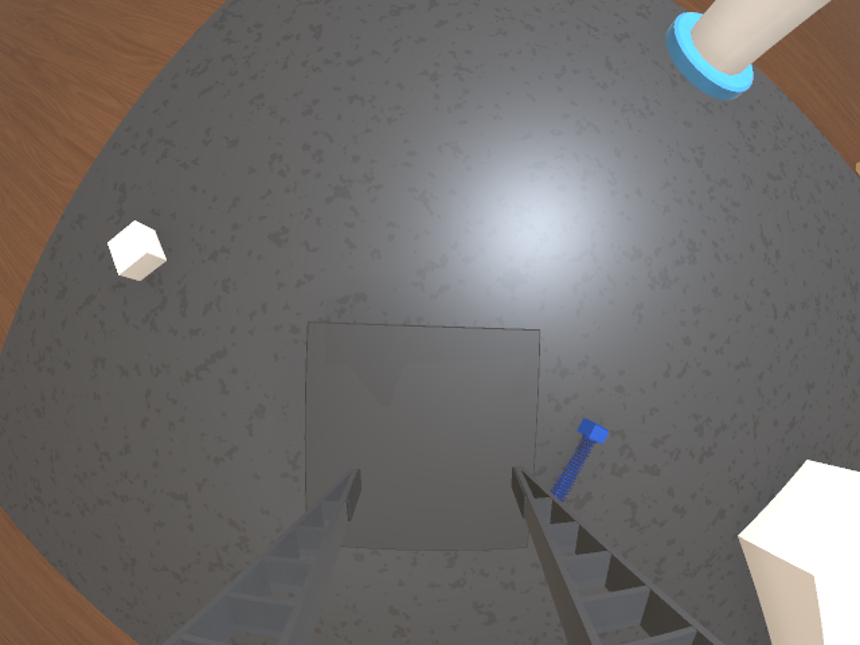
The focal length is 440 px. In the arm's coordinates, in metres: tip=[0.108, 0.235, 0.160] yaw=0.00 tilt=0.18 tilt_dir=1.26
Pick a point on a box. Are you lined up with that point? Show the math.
Box: pixel (809, 558)
Spot straight below the gripper: (429, 444)
Gap right in the picture ≈ 0.259 m
Gap up in the picture ≈ -0.107 m
Picture right, in the arm's axes = (cos(yaw), sin(yaw)) = (cos(0.00), sin(0.00)) = (1.000, 0.000)
Picture up, in the arm's axes = (-sin(yaw), cos(yaw)) = (0.000, 1.000)
Move = gap right · picture right + gap up · picture up = 0.259 · (1.000, 0.000) + (-0.107) · (0.000, 1.000) = (0.259, -0.107) m
Goal = tip + move = (0.108, 0.235) + (0.259, -0.107) = (0.367, 0.128) m
Length of the move = √(0.259² + (-0.107)²) = 0.280 m
Lined up (within 0.02 m)? 0.280 ≥ 0.02, so no
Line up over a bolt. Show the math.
Bolt: pixel (579, 456)
Spot straight below the gripper: (429, 444)
Gap right in the picture ≈ 0.094 m
Gap up in the picture ≈ -0.019 m
Picture right, in the arm's axes = (cos(yaw), sin(yaw)) = (cos(0.00), sin(0.00)) = (1.000, 0.000)
Picture up, in the arm's axes = (-sin(yaw), cos(yaw)) = (0.000, 1.000)
Move = gap right · picture right + gap up · picture up = 0.094 · (1.000, 0.000) + (-0.019) · (0.000, 1.000) = (0.094, -0.019) m
Goal = tip + move = (0.108, 0.235) + (0.094, -0.019) = (0.202, 0.216) m
Length of the move = √(0.094² + (-0.019)²) = 0.096 m
Lined up to begin with (within 0.02 m)? 0.096 ≥ 0.02, so no
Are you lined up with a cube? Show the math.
Cube: pixel (136, 251)
Spot straight below the gripper: (429, 444)
Gap right in the picture ≈ -0.186 m
Gap up in the picture ≈ 0.113 m
Picture right, in the arm's axes = (cos(yaw), sin(yaw)) = (cos(0.00), sin(0.00)) = (1.000, 0.000)
Picture up, in the arm's axes = (-sin(yaw), cos(yaw)) = (0.000, 1.000)
Move = gap right · picture right + gap up · picture up = -0.186 · (1.000, 0.000) + 0.113 · (0.000, 1.000) = (-0.186, 0.113) m
Goal = tip + move = (0.108, 0.235) + (-0.186, 0.113) = (-0.078, 0.348) m
Length of the move = √((-0.186)² + 0.113²) = 0.218 m
Lined up (within 0.02 m)? 0.218 ≥ 0.02, so no
